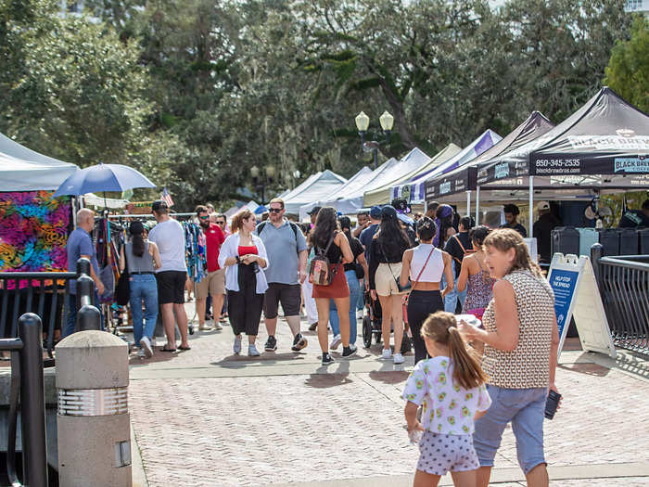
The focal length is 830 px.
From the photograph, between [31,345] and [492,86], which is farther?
[492,86]

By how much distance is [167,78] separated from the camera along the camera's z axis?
45156mm

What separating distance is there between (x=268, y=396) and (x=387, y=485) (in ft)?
9.81

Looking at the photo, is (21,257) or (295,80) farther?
(295,80)

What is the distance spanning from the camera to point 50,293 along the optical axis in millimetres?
10469

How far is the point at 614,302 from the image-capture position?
10.2 m

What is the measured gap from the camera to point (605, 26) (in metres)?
30.5

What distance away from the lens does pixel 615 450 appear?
614 centimetres

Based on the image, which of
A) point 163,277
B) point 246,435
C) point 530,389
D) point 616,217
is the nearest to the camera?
point 530,389

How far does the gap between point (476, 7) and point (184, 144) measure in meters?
15.8

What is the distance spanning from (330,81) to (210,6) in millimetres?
13257

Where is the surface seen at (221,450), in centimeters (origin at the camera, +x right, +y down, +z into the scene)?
(-79, 159, 634)

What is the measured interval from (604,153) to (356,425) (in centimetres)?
649

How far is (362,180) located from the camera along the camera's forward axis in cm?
2423

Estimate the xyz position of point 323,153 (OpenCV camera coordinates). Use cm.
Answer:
(-6, -390, 3581)

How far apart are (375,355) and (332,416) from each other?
11.0ft

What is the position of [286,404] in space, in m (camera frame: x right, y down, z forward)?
(-0.37, 1.54, 7.88)

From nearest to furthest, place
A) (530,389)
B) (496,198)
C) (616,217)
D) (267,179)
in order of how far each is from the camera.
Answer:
1. (530,389)
2. (496,198)
3. (616,217)
4. (267,179)

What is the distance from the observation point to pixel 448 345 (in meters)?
4.24

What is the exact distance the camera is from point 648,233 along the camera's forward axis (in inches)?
451

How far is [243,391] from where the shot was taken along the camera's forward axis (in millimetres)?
8508

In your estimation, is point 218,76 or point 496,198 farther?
point 218,76

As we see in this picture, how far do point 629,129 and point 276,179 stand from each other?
27513mm
